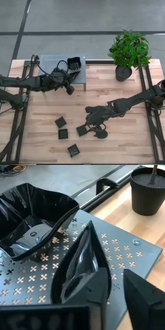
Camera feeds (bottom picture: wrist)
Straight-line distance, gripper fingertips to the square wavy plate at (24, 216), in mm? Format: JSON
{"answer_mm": 144}
